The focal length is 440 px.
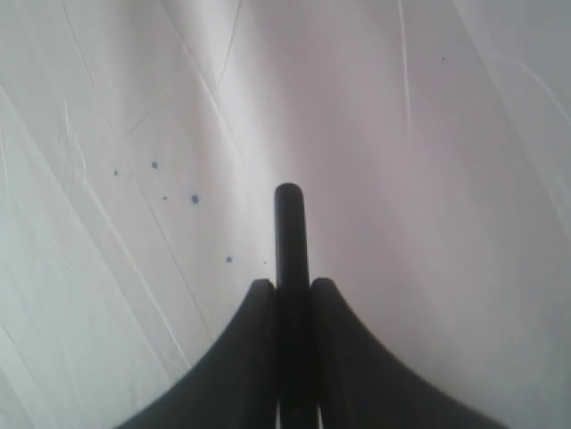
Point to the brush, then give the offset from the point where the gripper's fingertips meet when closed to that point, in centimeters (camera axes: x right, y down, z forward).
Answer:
[290,233], offset (0.0, -2.3, 0.0)

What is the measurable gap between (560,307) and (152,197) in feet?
1.438

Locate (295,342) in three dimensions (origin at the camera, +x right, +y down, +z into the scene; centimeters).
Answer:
(0.3, 3.5, 10.6)

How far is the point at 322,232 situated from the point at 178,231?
188mm

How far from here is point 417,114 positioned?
0.384 meters

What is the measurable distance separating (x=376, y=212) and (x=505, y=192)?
0.110 metres

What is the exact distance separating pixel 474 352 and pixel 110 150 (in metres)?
0.461

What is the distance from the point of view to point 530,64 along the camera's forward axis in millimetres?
343

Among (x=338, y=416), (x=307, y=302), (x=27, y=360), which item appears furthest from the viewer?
(x=27, y=360)

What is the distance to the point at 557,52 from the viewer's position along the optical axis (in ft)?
1.095

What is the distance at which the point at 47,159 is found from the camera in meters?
0.591

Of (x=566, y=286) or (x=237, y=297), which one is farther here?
(x=237, y=297)

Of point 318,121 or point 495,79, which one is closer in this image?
point 495,79

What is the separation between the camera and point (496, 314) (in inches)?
15.71

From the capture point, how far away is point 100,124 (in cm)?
54.1

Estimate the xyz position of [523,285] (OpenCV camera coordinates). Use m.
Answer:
(0.207, 0.078, 0.384)

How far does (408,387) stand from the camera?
69 millimetres

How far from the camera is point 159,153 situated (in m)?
0.518
